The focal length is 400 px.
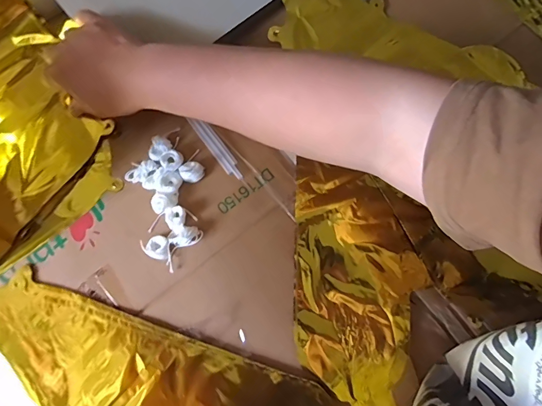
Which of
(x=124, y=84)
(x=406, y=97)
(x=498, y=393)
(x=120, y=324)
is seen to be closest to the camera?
(x=406, y=97)

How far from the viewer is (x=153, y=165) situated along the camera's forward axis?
39.7 cm

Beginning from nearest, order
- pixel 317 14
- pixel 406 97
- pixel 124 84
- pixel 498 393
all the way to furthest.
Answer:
pixel 406 97
pixel 498 393
pixel 124 84
pixel 317 14

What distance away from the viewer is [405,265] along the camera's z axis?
0.383 metres

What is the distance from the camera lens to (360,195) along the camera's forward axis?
392mm

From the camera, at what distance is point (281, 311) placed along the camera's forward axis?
377 mm

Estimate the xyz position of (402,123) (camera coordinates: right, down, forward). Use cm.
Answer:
(8.2, -4.9, 24.5)

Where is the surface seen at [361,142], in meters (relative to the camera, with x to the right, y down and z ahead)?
(0.062, -0.042, 0.272)

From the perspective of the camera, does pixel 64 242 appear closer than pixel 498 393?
No

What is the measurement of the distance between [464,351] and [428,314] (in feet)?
0.219

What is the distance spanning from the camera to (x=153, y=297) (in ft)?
1.230

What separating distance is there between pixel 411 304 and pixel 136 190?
0.294 metres

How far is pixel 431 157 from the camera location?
0.235 metres

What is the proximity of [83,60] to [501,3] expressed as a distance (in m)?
0.435

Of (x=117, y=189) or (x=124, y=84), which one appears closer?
(x=124, y=84)

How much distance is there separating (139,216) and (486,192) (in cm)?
30.6

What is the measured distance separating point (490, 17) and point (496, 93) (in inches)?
11.18

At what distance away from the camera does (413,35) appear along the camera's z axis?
0.424m

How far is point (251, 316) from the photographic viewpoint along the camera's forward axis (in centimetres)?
37.6

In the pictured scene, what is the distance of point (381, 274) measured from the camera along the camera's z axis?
0.382 meters

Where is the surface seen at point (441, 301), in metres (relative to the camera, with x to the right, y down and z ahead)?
(0.164, 0.094, 0.379)

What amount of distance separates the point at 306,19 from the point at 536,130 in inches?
11.14
